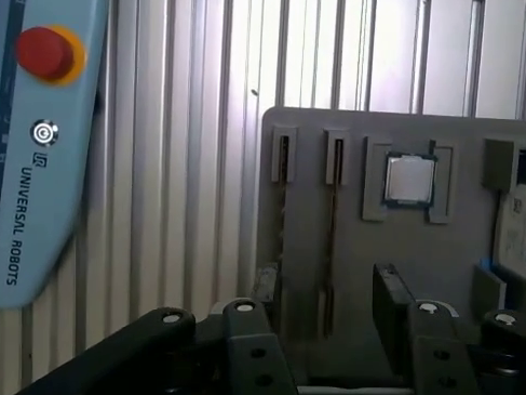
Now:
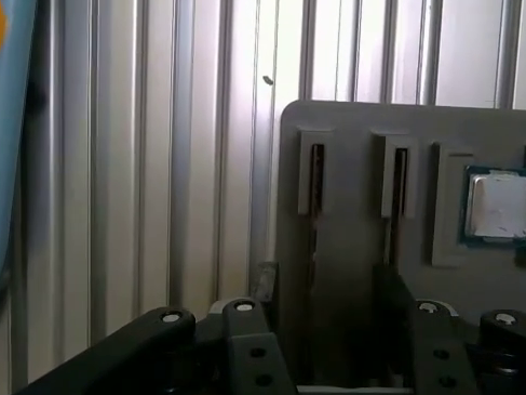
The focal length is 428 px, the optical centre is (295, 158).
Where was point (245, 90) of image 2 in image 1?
[239, 99]
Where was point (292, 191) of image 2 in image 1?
[269, 168]
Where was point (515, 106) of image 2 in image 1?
[424, 111]
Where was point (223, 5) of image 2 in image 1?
[224, 42]
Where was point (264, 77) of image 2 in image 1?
[251, 90]
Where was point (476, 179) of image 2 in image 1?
[392, 160]
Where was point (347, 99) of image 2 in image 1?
[308, 106]
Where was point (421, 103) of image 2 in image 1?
[359, 109]
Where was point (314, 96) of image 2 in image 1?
[285, 104]
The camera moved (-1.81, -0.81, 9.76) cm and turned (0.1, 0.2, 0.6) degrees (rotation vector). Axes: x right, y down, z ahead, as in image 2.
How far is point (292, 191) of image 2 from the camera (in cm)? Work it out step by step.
Same point in image 1: (269, 168)
Lens distortion: small
With the camera's turn undone = (269, 168) rotated by (-0.1, -0.2, -0.6) degrees = (268, 169)
Shift in x = 268 - 292 = -24 px
Pixels from centre = 268 - 295 = -27 px
Depth = (focal length * move right - pixels from centre * move ahead) / shift = (428 * (-1.81) - (-27) * 9.76) / (-24) = (-774.68 - (-263.52)) / (-24) = -511.16 / (-24) = 21.3 cm
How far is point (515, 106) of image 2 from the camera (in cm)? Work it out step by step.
Same point in image 1: (424, 111)
Lens distortion: small
With the camera's turn undone = (424, 111) rotated by (-0.1, -0.2, -0.6) degrees = (422, 110)
Shift in x = 422 - 515 = -93 px
Pixels from centre = 422 - 295 = 127 px
Depth = (focal length * move right - pixels from centre * move ahead) / shift = (428 * (-1.81) - 127 * 9.76) / (-93) = (-774.68 - 1239.52) / (-93) = -2014.2 / (-93) = 21.7 cm
